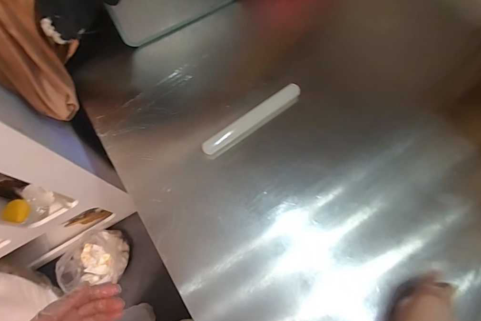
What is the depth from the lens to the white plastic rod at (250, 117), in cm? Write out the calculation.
Opposite edges: (204, 153), (300, 88)
Physical span parallel to the image plane ≈ 22.6 cm
Span in the image = √((300 - 204)² + (153 - 88)²) = 116 px
Focal length ≈ 290 px
Distance = focal length × physical span / span in the image = 290 × 22.6 / 116 = 56.5 cm
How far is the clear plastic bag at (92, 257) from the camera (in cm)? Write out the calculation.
Opposite edges: (55, 269), (129, 253)
Physical span parallel to the image plane ≈ 31.5 cm
Span in the image = √((129 - 55)² + (269 - 253)²) = 76 px
Distance = focal length × physical span / span in the image = 290 × 31.5 / 76 = 120.2 cm
